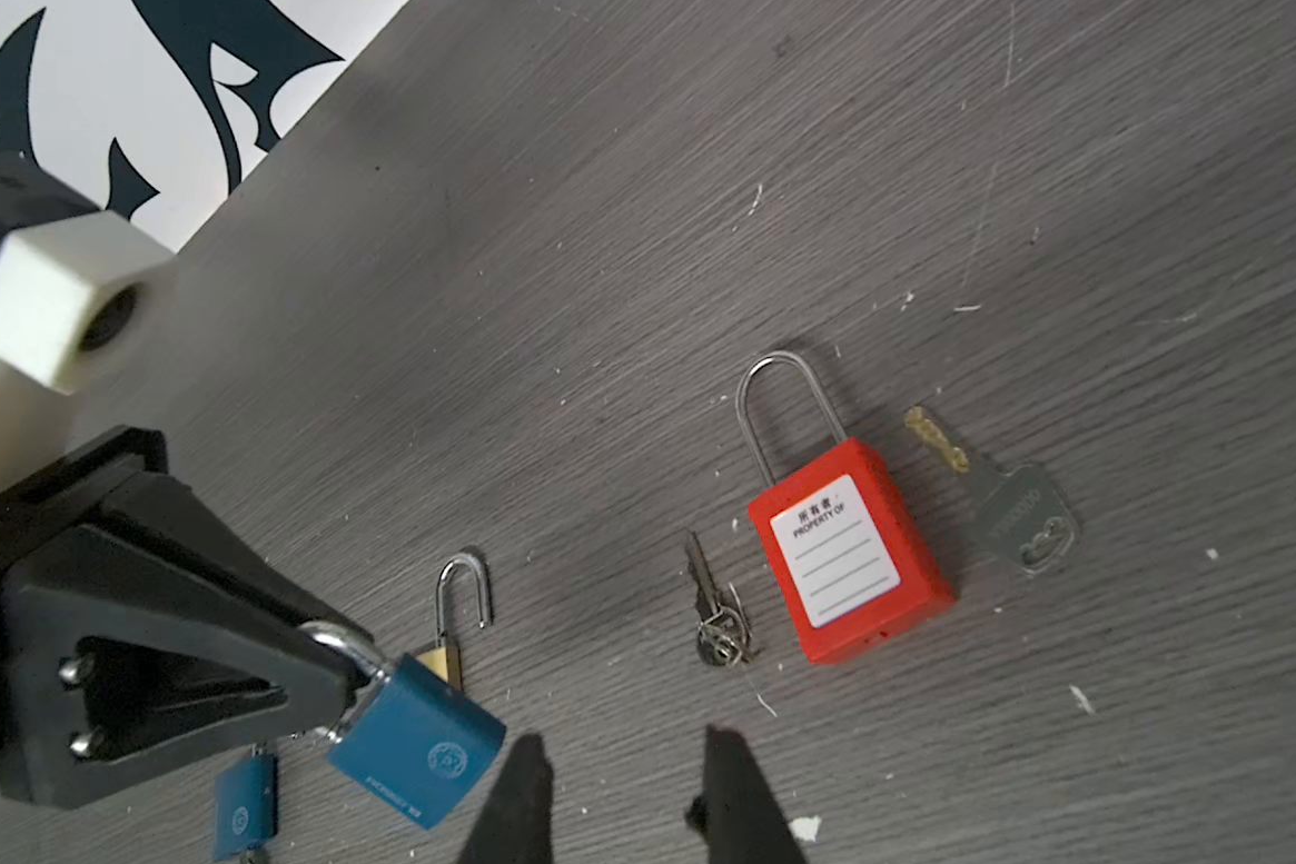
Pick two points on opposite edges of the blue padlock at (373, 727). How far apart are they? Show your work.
True span ≈ 3.4 cm
Edges: (341, 772), (421, 664)
Span in pixels = √((421 − 341)² + (772 − 664)²) = 134 px
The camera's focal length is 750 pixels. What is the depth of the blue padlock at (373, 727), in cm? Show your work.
Distance = focal length × true span / span in pixels = 750 × 3.4 / 134 = 19.0 cm
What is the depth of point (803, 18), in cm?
29.4
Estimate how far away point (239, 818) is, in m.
0.349
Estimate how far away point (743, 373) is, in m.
0.262
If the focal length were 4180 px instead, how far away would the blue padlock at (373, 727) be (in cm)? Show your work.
Distance = focal length × true span / span in pixels = 4180 × 3.4 / 134 = 106.1 cm
